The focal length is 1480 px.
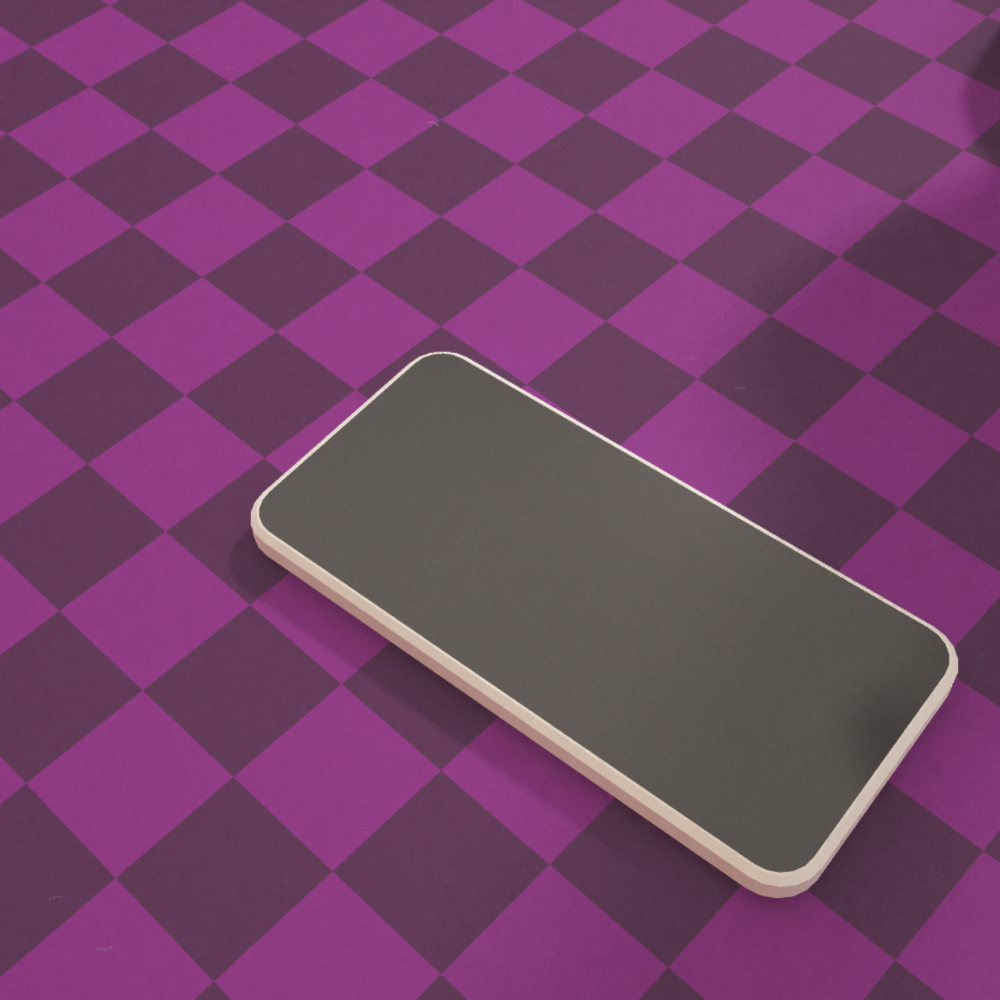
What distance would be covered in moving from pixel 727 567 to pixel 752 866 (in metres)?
0.067

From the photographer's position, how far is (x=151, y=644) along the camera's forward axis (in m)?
0.311

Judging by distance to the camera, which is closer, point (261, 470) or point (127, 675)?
point (127, 675)

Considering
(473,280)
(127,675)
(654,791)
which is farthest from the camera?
(473,280)

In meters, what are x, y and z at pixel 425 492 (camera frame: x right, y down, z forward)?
(-0.016, -0.002, 0.325)

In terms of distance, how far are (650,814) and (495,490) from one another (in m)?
0.081

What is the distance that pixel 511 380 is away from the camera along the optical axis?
356 mm

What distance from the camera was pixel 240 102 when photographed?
1.394 feet

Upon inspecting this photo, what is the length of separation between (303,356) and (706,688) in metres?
0.134

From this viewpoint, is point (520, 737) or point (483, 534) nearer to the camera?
point (520, 737)

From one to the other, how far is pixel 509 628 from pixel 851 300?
13.3 centimetres

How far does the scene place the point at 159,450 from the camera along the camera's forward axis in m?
0.345

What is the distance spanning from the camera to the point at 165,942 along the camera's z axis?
271 mm

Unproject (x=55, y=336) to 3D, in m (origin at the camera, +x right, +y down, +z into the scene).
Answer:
(-0.110, -0.041, 0.368)

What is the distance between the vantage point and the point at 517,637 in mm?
301

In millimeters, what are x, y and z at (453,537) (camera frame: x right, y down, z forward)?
(-10, 8, 317)

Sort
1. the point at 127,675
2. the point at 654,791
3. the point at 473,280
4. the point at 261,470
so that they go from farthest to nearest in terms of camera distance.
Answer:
the point at 473,280, the point at 261,470, the point at 127,675, the point at 654,791

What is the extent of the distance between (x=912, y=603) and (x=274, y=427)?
0.149 metres

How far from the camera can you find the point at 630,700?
291 mm

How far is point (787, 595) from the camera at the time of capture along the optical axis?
30.6 centimetres

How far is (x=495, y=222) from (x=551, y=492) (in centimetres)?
9.9

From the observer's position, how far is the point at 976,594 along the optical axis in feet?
1.033

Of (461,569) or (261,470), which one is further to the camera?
(261,470)
